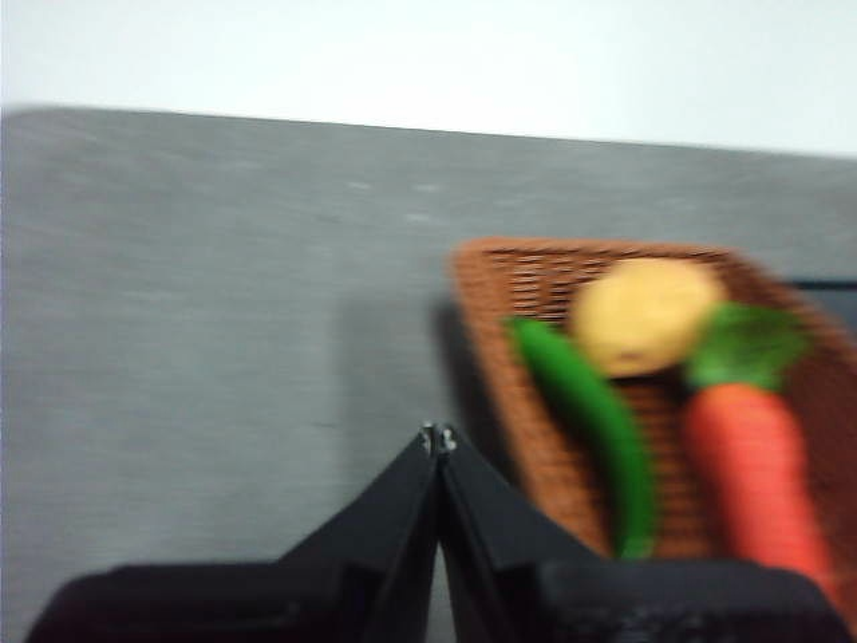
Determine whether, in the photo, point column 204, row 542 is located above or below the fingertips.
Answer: Point column 204, row 542 appears below the fingertips in the photo.
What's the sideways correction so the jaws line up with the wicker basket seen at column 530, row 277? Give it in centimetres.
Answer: 5.6cm right, approximately.
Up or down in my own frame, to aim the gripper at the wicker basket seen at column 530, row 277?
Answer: Move down.
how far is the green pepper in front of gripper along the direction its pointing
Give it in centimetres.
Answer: 13.9cm ahead.
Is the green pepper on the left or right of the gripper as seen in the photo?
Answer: Hmm, right.
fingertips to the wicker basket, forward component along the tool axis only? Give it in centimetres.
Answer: Around 23.8cm to go.
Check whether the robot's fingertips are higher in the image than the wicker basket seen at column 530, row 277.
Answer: No.
